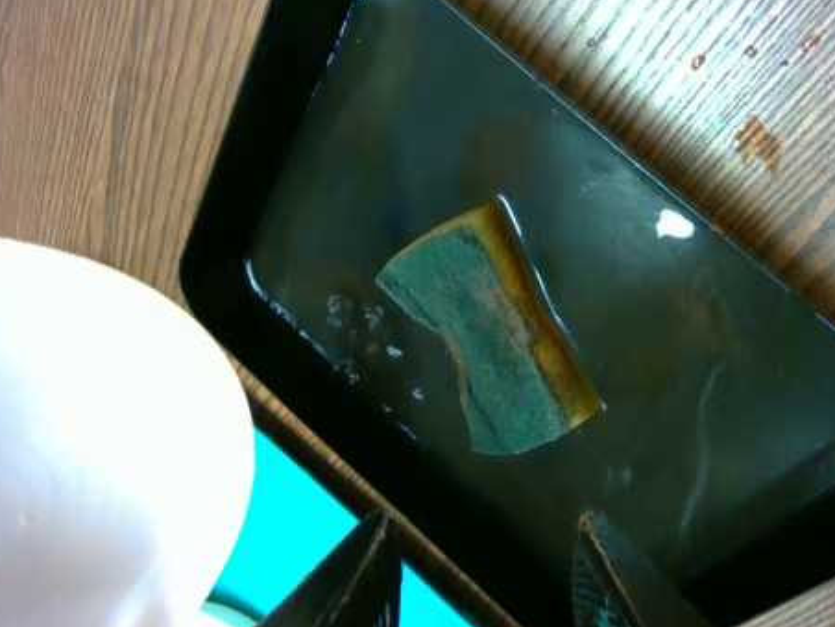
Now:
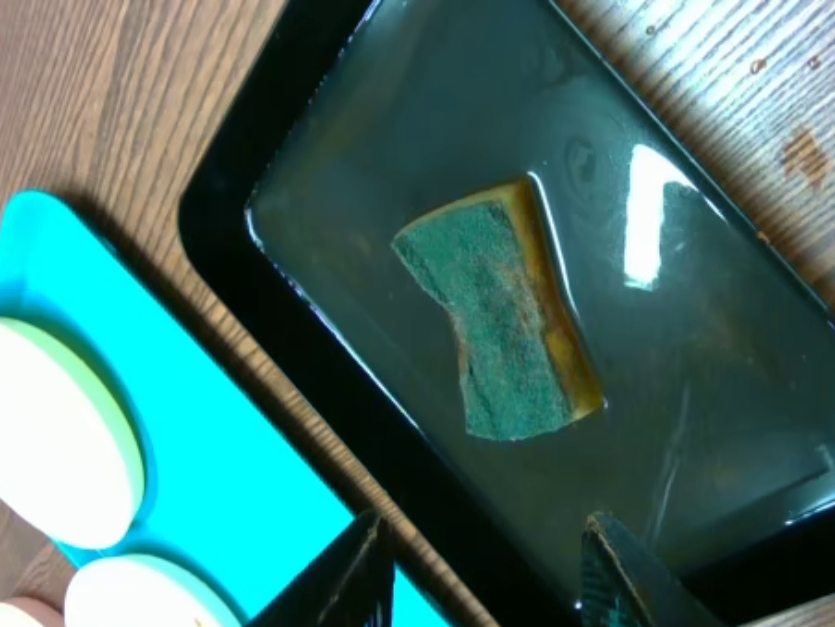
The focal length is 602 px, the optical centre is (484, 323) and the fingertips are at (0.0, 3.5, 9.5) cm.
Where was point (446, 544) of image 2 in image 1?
[472, 565]
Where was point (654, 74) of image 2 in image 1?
[602, 84]
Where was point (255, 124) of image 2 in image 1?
[239, 183]
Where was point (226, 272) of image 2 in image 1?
[231, 324]
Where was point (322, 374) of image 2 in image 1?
[332, 410]
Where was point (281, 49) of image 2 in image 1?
[248, 112]
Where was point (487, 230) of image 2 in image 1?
[462, 255]
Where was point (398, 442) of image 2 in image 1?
[412, 468]
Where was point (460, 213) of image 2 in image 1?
[434, 243]
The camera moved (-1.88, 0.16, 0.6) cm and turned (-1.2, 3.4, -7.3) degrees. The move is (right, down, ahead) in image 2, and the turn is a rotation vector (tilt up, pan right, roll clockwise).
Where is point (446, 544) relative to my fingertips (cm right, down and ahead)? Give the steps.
Match in image 1: (472, 565)
Lens distortion: small
With the camera's turn undone = (472, 565) rotated by (1.2, -3.4, 7.3) degrees = (407, 546)
Disparity in x = 407 - 446 = -39 px
Pixels from centre = 407 - 484 = -77 px
Depth = (focal length × move right - pixels from centre × move ahead) / disparity = (602 × (-1.88) - (-77) × 0.6) / (-39) = (-1131.76 - (-46.2)) / (-39) = -1085.56 / (-39) = 27.8 cm
Right of the camera = (x - centre x) × depth / focal length = (446 - 484) × 27.8 / 602 = -1.8 cm
Down from the camera = (y - centre y) × depth / focal length = (544 - 323) × 27.8 / 602 = 10.2 cm
Offset = (right, down, depth) - fingertips = (-1.8, 10.2, 27.8) - (0.0, 3.5, 9.5) = (-1.8, 6.7, 18.3) cm
Between the fingers? no
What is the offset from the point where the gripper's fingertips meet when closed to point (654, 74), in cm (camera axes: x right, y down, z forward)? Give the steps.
Match in image 1: (602, 84)
Lens distortion: small
With the camera's turn undone = (602, 84) rotated by (1.2, -3.4, 7.3) degrees = (596, 87)
Disparity in x = 596 - 654 = -58 px
Pixels from centre = 596 - 484 = 112 px
Depth = (focal length × move right - pixels from centre × move ahead) / disparity = (602 × (-1.88) - 112 × 0.6) / (-58) = (-1131.76 - 67.2) / (-58) = -1198.96 / (-58) = 20.7 cm
Right of the camera = (x - centre x) × depth / focal length = (654 - 484) × 20.7 / 602 = 5.8 cm
Down from the camera = (y - centre y) × depth / focal length = (74 - 323) × 20.7 / 602 = -8.6 cm
Offset = (right, down, depth) - fingertips = (5.8, -8.6, 20.7) - (0.0, 3.5, 9.5) = (5.8, -12.1, 11.2) cm
Between the fingers? no
